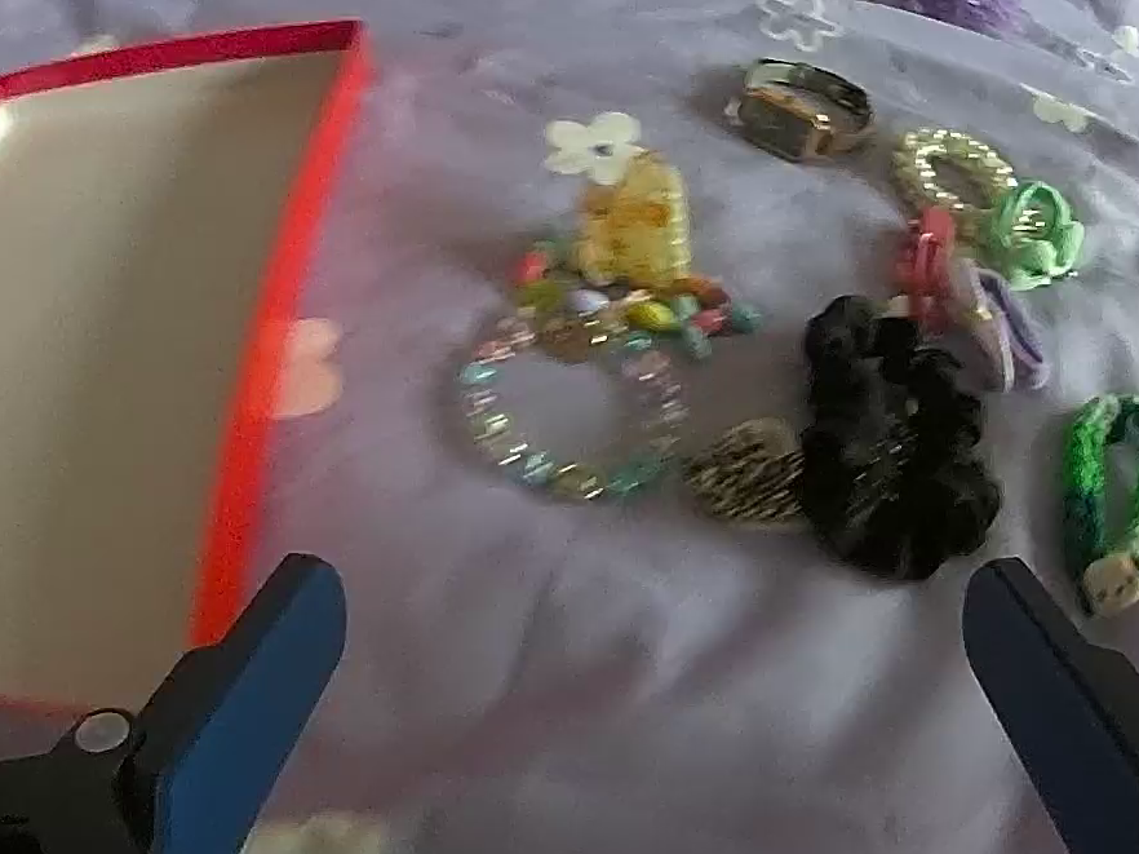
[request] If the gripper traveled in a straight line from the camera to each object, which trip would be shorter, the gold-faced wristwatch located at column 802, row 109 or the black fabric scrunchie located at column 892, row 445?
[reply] The black fabric scrunchie.
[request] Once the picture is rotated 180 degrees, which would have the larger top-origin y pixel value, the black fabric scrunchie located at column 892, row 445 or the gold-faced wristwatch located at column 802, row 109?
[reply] The gold-faced wristwatch.
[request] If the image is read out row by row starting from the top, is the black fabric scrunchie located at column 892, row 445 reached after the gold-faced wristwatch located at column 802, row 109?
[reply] Yes.
